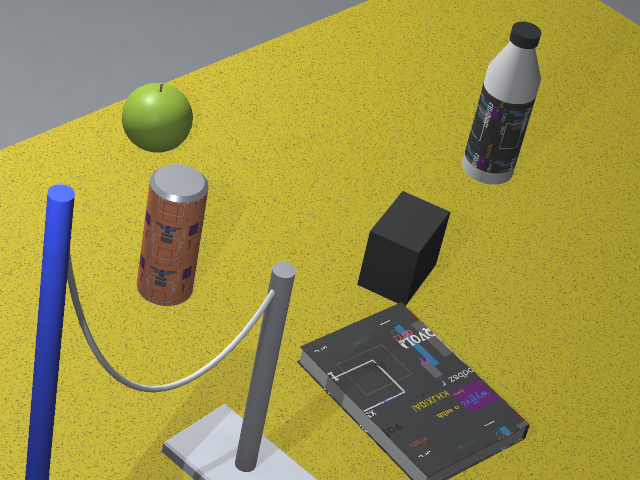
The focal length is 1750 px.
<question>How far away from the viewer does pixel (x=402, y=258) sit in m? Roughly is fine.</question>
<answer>1.7</answer>
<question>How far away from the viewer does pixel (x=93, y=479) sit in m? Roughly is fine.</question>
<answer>1.5</answer>
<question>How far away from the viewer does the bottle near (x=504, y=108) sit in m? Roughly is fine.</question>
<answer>1.8</answer>
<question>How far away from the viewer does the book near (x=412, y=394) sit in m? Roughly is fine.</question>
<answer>1.6</answer>
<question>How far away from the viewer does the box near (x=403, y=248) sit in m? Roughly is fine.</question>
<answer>1.6</answer>
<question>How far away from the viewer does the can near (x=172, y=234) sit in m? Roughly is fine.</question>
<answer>1.6</answer>
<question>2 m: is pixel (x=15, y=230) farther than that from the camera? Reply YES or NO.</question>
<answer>NO.</answer>
